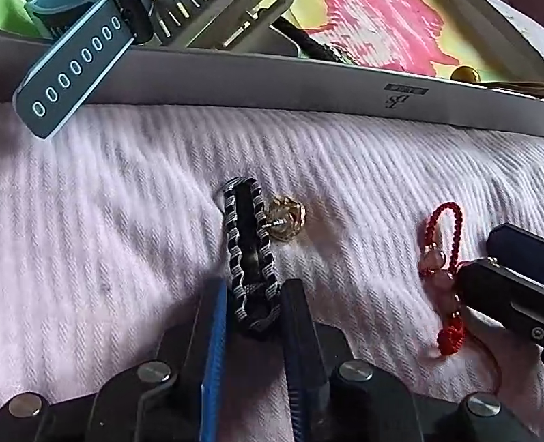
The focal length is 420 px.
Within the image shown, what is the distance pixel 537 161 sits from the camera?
208 millimetres

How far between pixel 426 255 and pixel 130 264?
0.100 meters

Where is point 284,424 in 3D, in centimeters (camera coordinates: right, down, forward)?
(0.4, 5.3, 10.0)

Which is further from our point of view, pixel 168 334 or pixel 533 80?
pixel 533 80

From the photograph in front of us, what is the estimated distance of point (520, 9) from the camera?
91.5 centimetres

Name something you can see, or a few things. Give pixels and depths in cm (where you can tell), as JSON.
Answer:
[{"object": "blue watch", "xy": [74, 66], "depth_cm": 10.8}, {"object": "shallow grey box", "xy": [259, 92], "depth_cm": 16.0}, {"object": "black-and-grey braided bracelet", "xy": [249, 249]}, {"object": "grey strap", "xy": [218, 11], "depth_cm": 13.7}, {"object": "small gold ring", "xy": [286, 219]}]

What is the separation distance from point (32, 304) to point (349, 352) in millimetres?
74

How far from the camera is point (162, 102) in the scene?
15.3cm

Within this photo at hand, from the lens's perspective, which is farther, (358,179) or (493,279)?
(358,179)

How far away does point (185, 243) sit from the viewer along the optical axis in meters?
0.117

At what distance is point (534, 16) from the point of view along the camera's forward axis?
87.5cm

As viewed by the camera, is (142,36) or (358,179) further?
(358,179)

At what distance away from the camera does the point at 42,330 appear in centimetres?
8.4

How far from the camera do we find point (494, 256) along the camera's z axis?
0.158 m

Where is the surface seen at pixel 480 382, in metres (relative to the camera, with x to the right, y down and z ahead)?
(0.068, 0.054, 0.118)

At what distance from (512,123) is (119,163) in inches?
8.50

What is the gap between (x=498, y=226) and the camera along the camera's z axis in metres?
0.161

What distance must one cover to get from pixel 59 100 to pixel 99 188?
0.029m
